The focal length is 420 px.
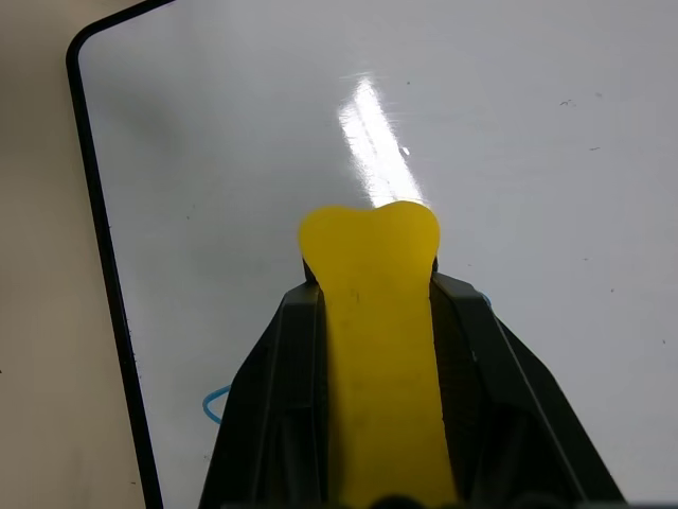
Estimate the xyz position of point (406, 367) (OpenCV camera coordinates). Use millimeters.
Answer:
(14, 22, 80)

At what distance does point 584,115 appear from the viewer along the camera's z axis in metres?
0.168

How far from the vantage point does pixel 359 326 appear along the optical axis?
8.7 centimetres

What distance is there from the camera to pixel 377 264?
93 millimetres

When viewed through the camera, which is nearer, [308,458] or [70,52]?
[308,458]

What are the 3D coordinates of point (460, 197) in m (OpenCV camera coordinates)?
(0.051, -0.023, 0.167)

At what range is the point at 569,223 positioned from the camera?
16.2cm

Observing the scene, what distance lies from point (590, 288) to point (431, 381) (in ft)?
0.367

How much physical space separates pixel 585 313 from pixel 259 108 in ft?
0.517

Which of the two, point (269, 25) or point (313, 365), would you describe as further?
point (269, 25)

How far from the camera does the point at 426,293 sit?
90 millimetres

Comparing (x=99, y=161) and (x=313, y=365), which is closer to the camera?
(x=313, y=365)

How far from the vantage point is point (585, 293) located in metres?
0.157

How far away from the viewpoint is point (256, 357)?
73 mm

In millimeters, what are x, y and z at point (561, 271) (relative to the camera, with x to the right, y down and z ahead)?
(87, 7, 159)

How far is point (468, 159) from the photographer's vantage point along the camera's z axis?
0.169m

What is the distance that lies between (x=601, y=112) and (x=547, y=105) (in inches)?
0.84

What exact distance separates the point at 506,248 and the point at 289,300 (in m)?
0.108

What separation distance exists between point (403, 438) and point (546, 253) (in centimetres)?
11.5

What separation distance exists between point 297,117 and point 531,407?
0.504ft

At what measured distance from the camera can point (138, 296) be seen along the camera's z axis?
176mm
